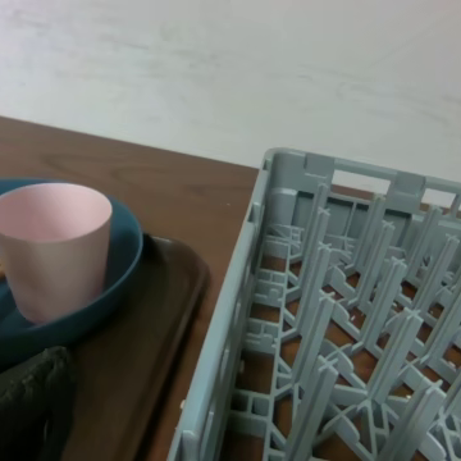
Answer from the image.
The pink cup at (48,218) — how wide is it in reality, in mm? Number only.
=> 68
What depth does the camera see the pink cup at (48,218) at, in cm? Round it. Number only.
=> 30
